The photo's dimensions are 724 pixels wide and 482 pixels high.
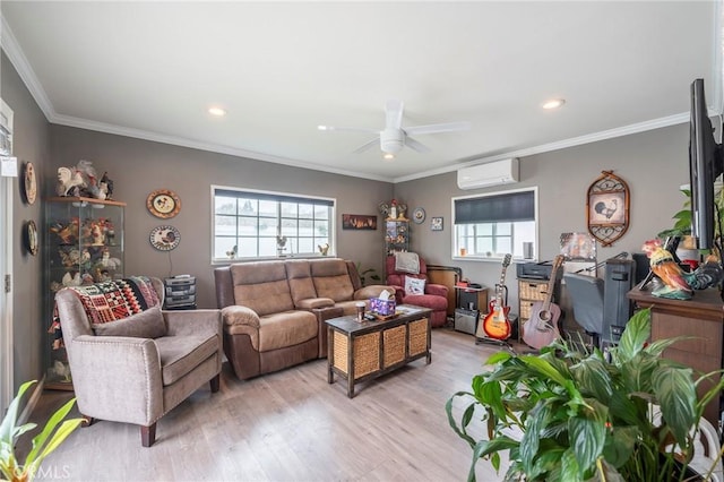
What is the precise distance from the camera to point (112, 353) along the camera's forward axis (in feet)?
6.23

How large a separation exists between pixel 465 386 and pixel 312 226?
3147 mm

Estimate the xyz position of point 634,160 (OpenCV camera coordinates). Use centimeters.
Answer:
(288, -86, 315)

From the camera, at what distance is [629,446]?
566mm

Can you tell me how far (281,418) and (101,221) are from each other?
2507 millimetres

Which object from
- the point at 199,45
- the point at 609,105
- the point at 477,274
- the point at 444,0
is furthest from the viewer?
the point at 477,274

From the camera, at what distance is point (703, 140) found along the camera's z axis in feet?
3.69

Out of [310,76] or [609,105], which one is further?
[609,105]

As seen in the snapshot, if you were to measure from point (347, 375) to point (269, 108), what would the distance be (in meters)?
2.43

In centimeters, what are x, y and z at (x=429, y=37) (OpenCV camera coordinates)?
(39, -118, 173)

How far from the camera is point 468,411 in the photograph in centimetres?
86

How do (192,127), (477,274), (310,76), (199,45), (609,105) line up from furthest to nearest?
1. (477,274)
2. (192,127)
3. (609,105)
4. (310,76)
5. (199,45)

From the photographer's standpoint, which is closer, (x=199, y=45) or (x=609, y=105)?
(x=199, y=45)

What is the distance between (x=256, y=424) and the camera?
210 centimetres

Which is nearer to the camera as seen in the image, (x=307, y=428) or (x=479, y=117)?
(x=307, y=428)

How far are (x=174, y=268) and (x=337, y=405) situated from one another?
250 cm

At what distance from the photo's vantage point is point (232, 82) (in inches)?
87.4

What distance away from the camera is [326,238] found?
4.95 m

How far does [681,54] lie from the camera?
6.15ft

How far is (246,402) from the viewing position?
241 centimetres

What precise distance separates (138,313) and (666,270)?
3.47 meters

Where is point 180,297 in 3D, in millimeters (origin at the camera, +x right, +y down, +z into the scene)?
(-1979, 610, 3238)

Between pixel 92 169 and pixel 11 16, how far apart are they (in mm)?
1475
